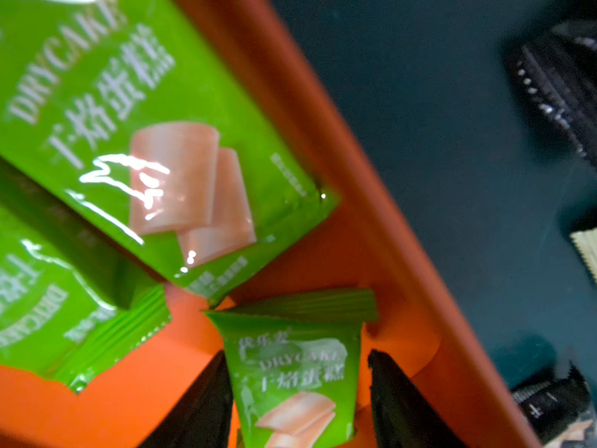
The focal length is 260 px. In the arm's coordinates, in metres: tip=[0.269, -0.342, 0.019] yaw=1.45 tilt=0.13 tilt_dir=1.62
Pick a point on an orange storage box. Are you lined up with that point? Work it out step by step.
Orange storage box: pixel (8, 412)
Going straight down, the gripper lands at: (303, 366)
Error right in the picture ≈ -0.114 m
Error up in the picture ≈ -0.019 m
Picture right, in the arm's axes = (cos(yaw), sin(yaw)) = (cos(1.45), sin(1.45)) = (0.121, 0.993)
Picture up, in the arm's axes = (-sin(yaw), cos(yaw)) = (-0.993, 0.121)
Move = error right × picture right + error up × picture up = -0.114 × (0.121, 0.993) + (-0.019) × (-0.993, 0.121) = (0.005, -0.116) m
Goal = tip + move = (0.269, -0.342) + (0.005, -0.116) = (0.274, -0.458) m
Distance to move = √(0.005² + (-0.116)²) = 0.116 m
Lined up (within 0.02 m)? 0.116 ≥ 0.02, so no
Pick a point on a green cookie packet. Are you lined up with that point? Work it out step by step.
Green cookie packet: pixel (94, 89)
Going straight down, the gripper lands at: (303, 366)
Error right in the picture ≈ -0.040 m
Error up in the picture ≈ 0.087 m
Picture right, in the arm's axes = (cos(yaw), sin(yaw)) = (cos(1.45), sin(1.45)) = (0.121, 0.993)
Picture up, in the arm's axes = (-sin(yaw), cos(yaw)) = (-0.993, 0.121)
Move = error right × picture right + error up × picture up = -0.040 × (0.121, 0.993) + 0.087 × (-0.993, 0.121) = (-0.091, -0.029) m
Goal = tip + move = (0.269, -0.342) + (-0.091, -0.029) = (0.178, -0.371) m
Distance to move = √((-0.091)² + (-0.029)²) = 0.096 m
Lined up (within 0.02 m)? 0.096 ≥ 0.02, so no
